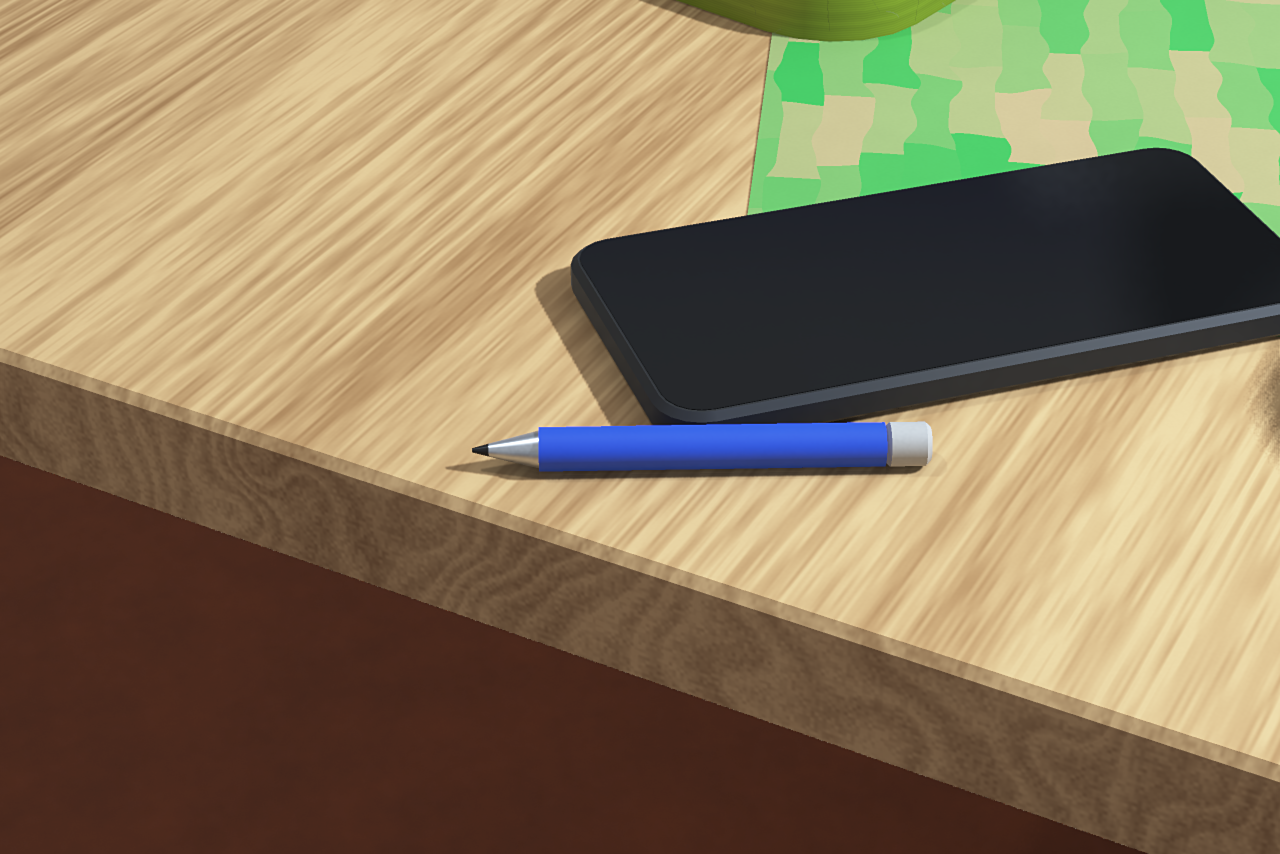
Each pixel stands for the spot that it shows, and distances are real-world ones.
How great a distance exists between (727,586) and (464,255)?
13.1 cm

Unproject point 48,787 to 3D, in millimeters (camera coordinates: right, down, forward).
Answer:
(-359, 219, 1543)

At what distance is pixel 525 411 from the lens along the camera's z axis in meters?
0.52

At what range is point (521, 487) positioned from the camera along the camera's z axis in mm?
494

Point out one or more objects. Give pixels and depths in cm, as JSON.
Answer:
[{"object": "phone", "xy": [931, 291], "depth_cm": 53.8}]

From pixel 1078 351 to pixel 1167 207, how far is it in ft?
0.21

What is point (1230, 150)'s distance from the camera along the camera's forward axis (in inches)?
23.88

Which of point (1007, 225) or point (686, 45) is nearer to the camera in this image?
point (1007, 225)

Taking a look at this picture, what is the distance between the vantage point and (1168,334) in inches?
20.74

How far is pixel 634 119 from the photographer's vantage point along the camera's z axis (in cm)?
62.0

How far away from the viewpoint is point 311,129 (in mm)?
616

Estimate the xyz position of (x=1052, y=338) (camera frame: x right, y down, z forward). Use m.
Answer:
(0.085, -0.018, 0.523)

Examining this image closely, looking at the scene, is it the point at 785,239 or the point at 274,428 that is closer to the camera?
the point at 274,428

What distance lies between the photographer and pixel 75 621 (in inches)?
65.93

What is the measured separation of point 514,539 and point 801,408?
0.06m

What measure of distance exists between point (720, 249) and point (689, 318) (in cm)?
2.9

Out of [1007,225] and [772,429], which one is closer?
[772,429]

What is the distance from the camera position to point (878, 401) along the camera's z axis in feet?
1.68
